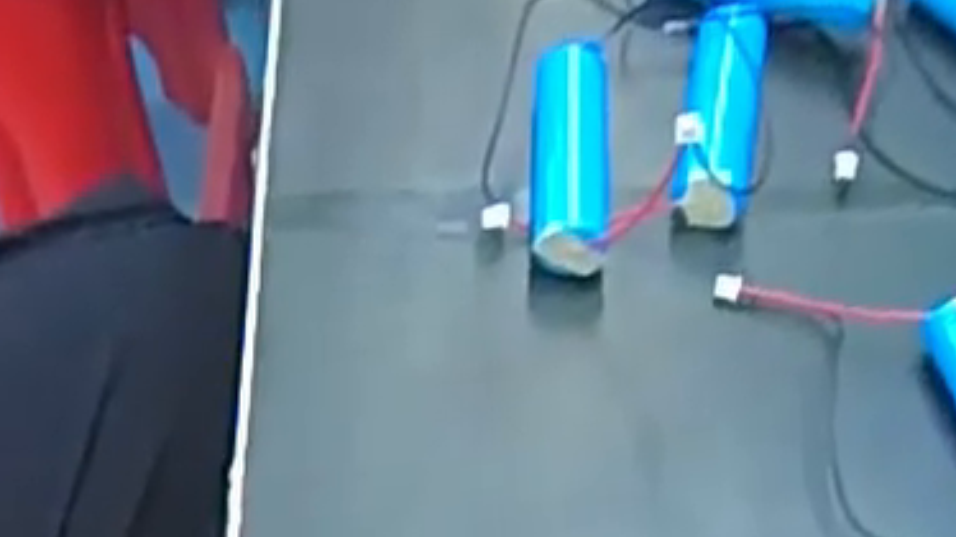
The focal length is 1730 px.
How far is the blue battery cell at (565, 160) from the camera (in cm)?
33.0
